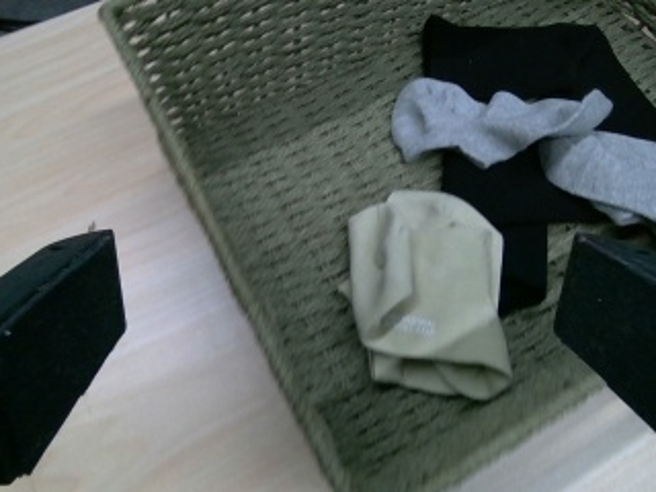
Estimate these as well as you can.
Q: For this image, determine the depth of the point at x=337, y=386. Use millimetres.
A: 258 millimetres
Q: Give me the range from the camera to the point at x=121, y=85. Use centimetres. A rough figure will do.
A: 35 centimetres
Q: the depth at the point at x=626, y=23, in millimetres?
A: 373 millimetres
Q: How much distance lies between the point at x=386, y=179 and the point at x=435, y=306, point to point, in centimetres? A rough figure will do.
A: 10 centimetres
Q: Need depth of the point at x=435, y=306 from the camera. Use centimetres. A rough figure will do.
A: 26 centimetres
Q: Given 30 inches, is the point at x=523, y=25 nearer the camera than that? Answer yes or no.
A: Yes
